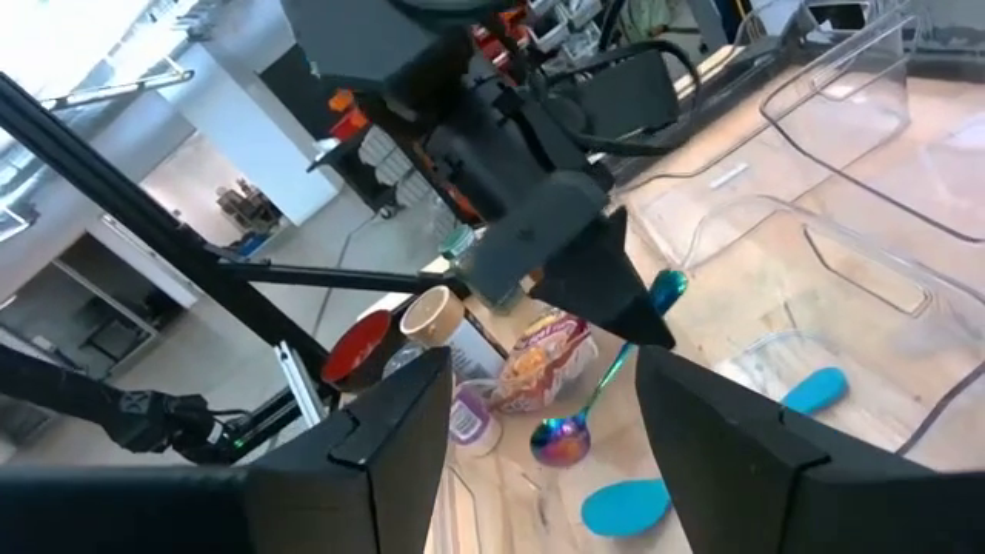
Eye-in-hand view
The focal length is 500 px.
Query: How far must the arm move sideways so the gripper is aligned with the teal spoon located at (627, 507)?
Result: 73 mm right
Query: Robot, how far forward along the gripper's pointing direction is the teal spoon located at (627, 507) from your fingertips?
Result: 145 mm
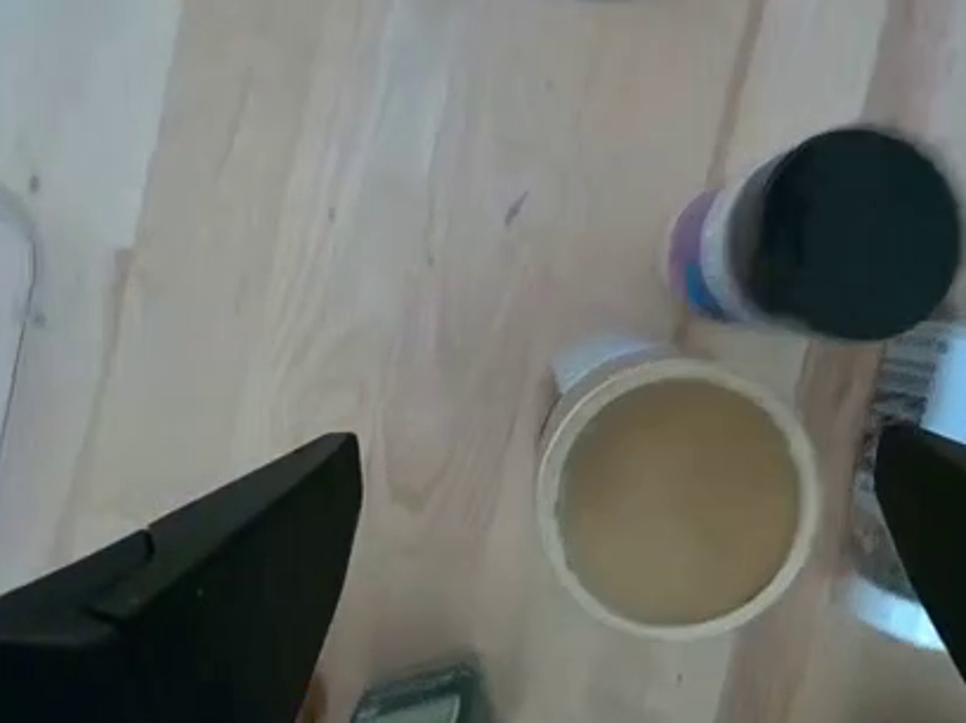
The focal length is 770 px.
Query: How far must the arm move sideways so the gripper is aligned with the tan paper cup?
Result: 16 mm right
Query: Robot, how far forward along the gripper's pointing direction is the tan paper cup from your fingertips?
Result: 36 mm
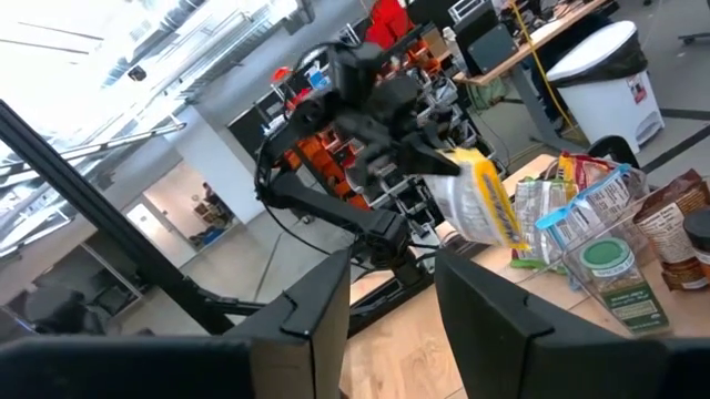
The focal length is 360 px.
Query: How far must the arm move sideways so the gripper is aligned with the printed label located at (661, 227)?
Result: 299 mm right
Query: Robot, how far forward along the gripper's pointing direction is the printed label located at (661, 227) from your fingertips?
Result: 234 mm
